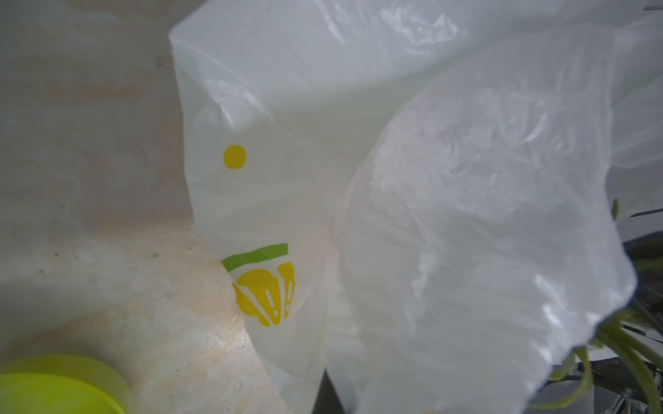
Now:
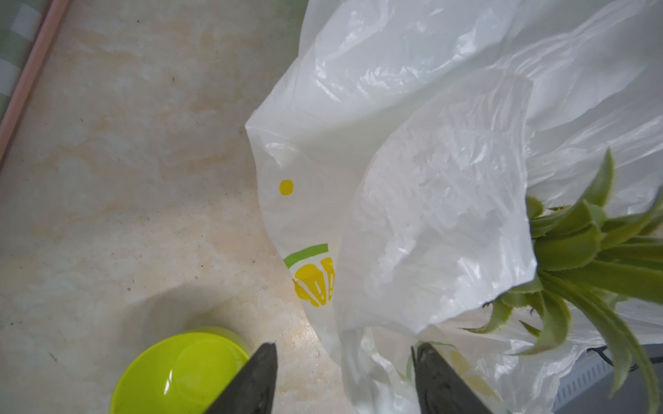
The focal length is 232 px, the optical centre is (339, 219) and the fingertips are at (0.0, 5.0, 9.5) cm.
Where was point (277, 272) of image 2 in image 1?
[192, 273]
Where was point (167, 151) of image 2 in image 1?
[7, 53]
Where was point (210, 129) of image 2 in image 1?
[103, 42]
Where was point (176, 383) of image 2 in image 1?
out of view
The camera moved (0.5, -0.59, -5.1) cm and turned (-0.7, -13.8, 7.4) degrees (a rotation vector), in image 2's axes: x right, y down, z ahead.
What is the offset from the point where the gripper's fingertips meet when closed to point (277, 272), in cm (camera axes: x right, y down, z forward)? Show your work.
Match in image 1: (192, 273)
Lens distortion: small
Corrected for the turn = (192, 273) rotated by (0.7, 13.8, -7.4) degrees = (268, 278)
Shift in x = 268 - 277 = -9 px, too small to triangulate
Estimated depth ≈ 25.0 cm
Right of the camera ≈ -6.7 cm
Down from the camera ≈ 5.3 cm
Offset = (right, down, depth) - fingertips = (-6.7, 5.3, 25.0) - (0.0, 5.0, 9.5) = (-6.7, 0.3, 15.5) cm
Would the fingertips close on that exact spot? no
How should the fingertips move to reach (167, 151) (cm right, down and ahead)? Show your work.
Match in image 1: (7, 53)
Lens distortion: small
Corrected for the turn = (7, 53) rotated by (0.7, 13.8, -7.4) degrees = (121, 121)
Shift in x = 121 - 167 = -46 px
Pixels from centre = 121 - 339 = -218 px
Depth = (focal length * move right - pixels from centre * move ahead) / shift = (232 * 0.5 - (-218) * (-5.1)) / (-46) = (116 - 1111.8) / (-46) = -995.8 / (-46) = 21.6 cm
Right of the camera ≈ -16.1 cm
Down from the camera ≈ -5.9 cm
Offset = (right, down, depth) - fingertips = (-16.1, -5.9, 21.6) - (0.0, 5.0, 9.5) = (-16.1, -10.9, 12.1) cm
Would the fingertips close on that exact spot? no
